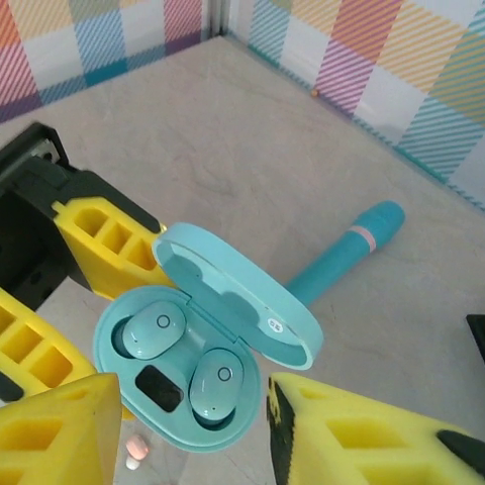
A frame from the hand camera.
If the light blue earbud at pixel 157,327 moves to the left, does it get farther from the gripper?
yes
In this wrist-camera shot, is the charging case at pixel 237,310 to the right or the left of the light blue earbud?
right
